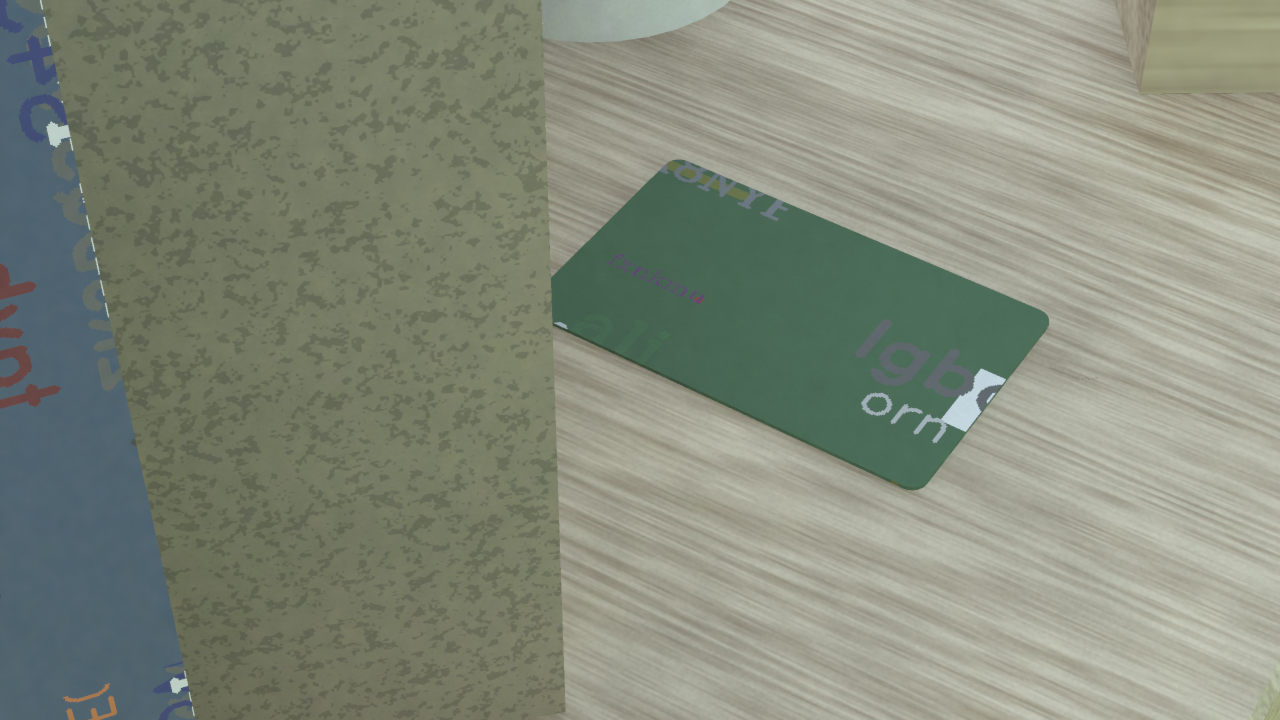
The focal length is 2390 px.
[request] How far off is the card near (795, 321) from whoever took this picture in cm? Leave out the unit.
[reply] 45.3
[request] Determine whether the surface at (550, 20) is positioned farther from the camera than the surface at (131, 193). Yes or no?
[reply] Yes.
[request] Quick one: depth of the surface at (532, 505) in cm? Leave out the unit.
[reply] 35.2
